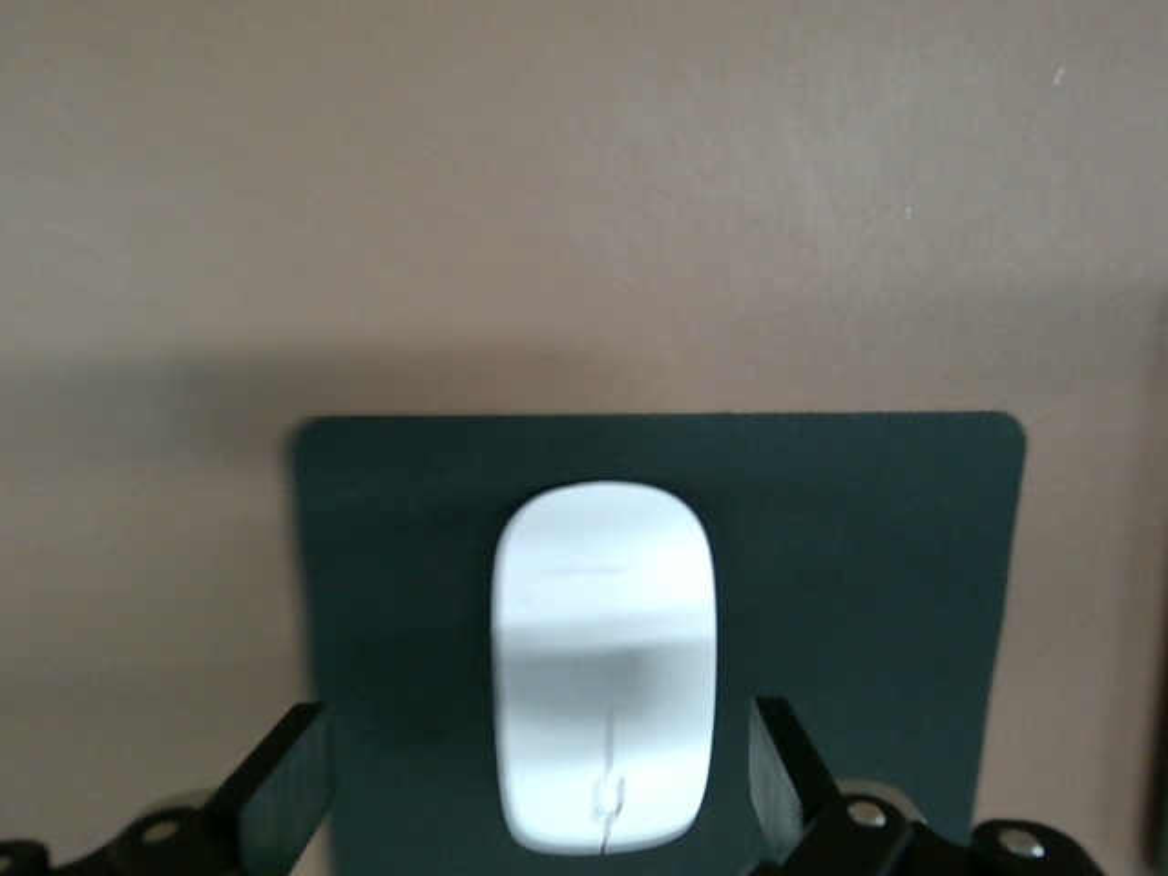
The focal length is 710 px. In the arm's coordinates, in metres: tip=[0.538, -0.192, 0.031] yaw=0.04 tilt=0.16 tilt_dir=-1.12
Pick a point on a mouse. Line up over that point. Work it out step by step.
Mouse: at (603, 639)
Where the gripper would land: (544, 663)
Offset right in the picture ~ 0.016 m
Offset up in the picture ~ 0.006 m
Picture right, in the arm's axes = (cos(yaw), sin(yaw)) = (cos(0.04), sin(0.04)) = (0.999, 0.040)
Picture up, in the arm's axes = (-sin(yaw), cos(yaw)) = (-0.040, 0.999)
Move = offset right * picture right + offset up * picture up = 0.016 * (0.999, 0.040) + 0.006 * (-0.040, 0.999) = (0.016, 0.007) m
New position = tip + move = (0.538, -0.192) + (0.016, 0.007) = (0.554, -0.185) m
Distance to move = sqrt(0.016**2 + 0.007**2) = 0.017 m
Lined up to begin with (within 0.02 m)? 0.017 < 0.02, so yes
